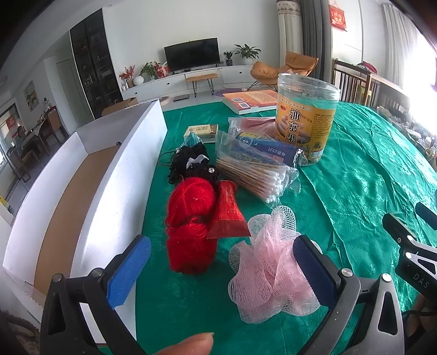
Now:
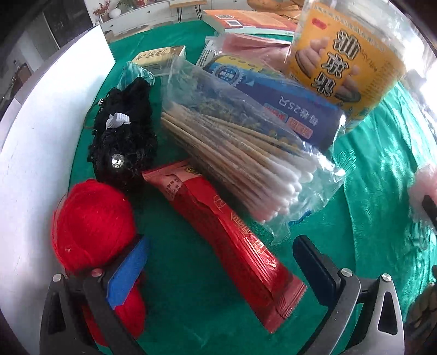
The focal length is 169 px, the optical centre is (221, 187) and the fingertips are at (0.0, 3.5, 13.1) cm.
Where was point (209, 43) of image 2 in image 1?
[231, 123]
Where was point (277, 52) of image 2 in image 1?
[270, 125]
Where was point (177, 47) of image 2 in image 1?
[213, 125]
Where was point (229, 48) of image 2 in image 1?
[244, 126]
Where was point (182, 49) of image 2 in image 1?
[216, 126]
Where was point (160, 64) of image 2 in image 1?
[205, 135]
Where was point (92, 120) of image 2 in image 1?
[168, 161]
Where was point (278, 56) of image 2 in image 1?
[271, 128]
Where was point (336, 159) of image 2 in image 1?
[308, 176]
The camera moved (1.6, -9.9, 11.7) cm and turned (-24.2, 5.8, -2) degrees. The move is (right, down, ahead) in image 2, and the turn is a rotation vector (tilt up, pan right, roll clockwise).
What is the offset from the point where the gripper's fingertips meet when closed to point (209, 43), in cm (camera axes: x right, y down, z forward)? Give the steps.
In image 1: (231, 123)
Lens distortion: too large to triangulate
Depth ≈ 17.9 cm
Right of the camera ≈ -1.8 cm
Down from the camera ≈ -21.1 cm
Offset = (right, down, depth) - fingertips = (-1.8, -21.1, 17.9) - (0.0, 3.5, 13.1) = (-1.8, -24.6, 4.8) cm
If I closed now, would that point be between the fingertips? no
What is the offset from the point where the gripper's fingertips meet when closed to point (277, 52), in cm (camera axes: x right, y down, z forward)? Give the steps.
In image 1: (270, 125)
Lens distortion: too large to triangulate
Depth ≈ 13.9 cm
Right of the camera ≈ 6.4 cm
Down from the camera ≈ -15.6 cm
Offset = (right, down, depth) - fingertips = (6.4, -15.6, 13.9) - (0.0, 3.5, 13.1) = (6.4, -19.1, 0.8) cm
If I closed now, would that point be between the fingertips? no
